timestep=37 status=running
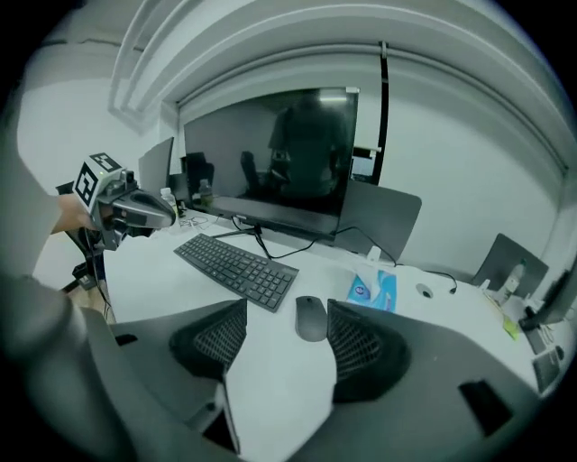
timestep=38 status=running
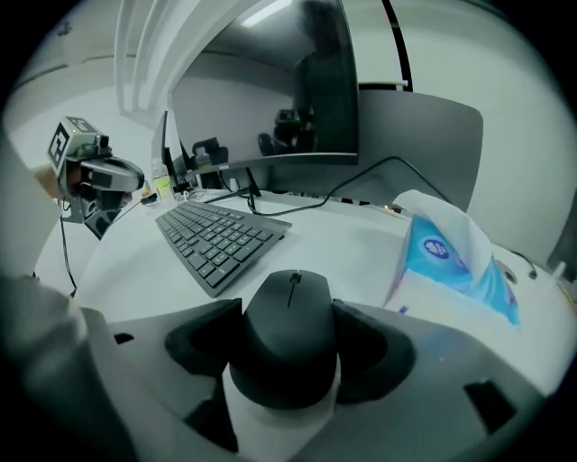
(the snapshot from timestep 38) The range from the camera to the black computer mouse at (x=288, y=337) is 8cm.
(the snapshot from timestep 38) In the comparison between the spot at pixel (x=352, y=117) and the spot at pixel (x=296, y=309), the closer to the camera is the spot at pixel (x=296, y=309).
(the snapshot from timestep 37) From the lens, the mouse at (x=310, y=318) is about 23cm away.
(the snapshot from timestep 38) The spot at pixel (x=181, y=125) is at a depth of 32cm.
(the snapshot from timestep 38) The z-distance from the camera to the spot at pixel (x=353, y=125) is 14cm.
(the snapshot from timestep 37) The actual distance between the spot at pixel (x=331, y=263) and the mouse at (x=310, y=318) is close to 22cm.
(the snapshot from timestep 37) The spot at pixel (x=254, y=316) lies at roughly 25cm from the camera.
